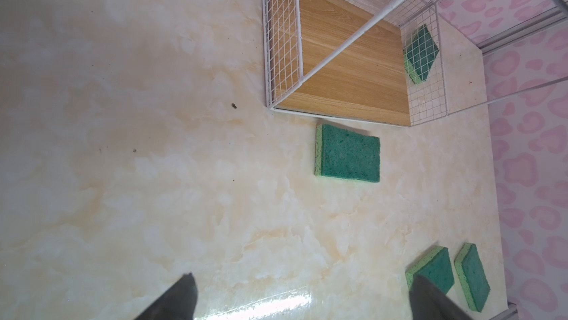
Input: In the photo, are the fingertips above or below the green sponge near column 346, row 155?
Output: Below
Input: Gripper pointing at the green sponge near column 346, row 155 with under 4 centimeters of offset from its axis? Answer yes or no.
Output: No
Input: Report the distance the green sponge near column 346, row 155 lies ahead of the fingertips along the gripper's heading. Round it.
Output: 23 centimeters
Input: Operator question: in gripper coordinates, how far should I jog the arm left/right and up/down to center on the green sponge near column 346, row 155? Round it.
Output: 6 centimeters to the right and 6 centimeters down
